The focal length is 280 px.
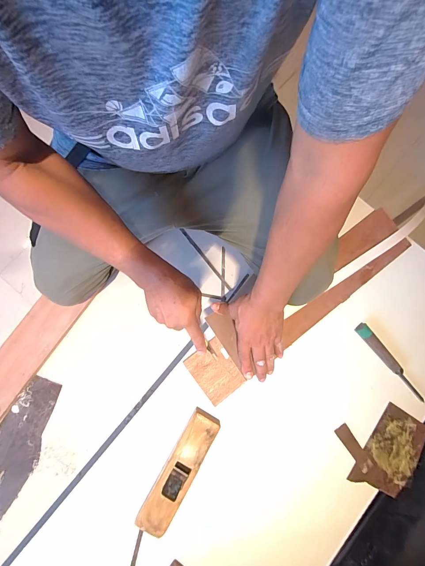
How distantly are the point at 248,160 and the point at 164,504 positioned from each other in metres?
0.626

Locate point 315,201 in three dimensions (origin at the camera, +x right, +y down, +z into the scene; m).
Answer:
(0.103, -0.082, 0.277)

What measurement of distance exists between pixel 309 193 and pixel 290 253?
8.6 cm

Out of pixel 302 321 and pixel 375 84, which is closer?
pixel 375 84

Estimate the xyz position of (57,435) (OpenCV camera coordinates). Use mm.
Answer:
(-371, 363, 664)

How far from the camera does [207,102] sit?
26.8 cm

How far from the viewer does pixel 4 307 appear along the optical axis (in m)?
0.708

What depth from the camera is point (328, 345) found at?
0.837m

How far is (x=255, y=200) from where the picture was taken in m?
0.469

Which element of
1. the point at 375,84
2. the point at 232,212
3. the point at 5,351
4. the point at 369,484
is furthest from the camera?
the point at 5,351

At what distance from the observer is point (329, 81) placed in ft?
0.646

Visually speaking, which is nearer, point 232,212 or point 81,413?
point 232,212

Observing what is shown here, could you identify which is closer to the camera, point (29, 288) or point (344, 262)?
point (344, 262)

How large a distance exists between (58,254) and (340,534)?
0.784m

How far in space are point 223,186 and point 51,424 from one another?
0.675 metres

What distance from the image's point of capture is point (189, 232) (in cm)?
74.6

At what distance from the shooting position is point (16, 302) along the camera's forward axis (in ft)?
2.318

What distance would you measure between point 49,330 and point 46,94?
0.601 m

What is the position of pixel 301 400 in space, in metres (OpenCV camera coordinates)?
(0.252, 0.331, 0.784)

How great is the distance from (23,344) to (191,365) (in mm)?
429

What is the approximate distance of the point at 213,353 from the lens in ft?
1.884

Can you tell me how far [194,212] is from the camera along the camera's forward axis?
50.1 centimetres

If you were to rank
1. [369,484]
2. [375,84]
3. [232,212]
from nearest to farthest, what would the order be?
[375,84] → [232,212] → [369,484]
